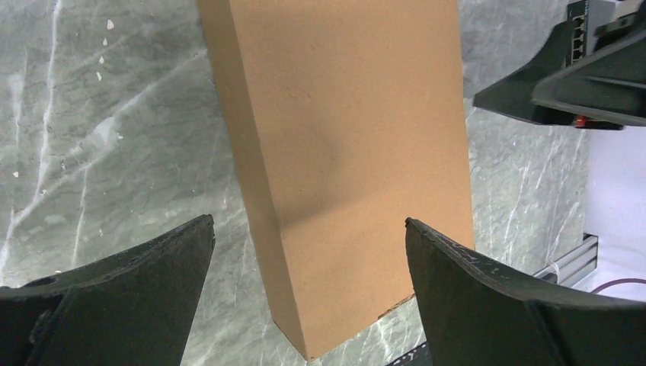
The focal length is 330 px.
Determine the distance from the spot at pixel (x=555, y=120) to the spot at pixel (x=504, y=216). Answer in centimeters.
Straight line: 16.6 centimeters.
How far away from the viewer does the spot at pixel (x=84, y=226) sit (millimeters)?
Around 190 millimeters.
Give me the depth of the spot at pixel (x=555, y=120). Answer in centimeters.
31.7 centimeters, roughly.
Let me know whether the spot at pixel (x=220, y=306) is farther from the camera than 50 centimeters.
no
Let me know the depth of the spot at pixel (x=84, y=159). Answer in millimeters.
That's 186 millimeters.
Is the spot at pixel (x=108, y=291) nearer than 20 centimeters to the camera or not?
yes
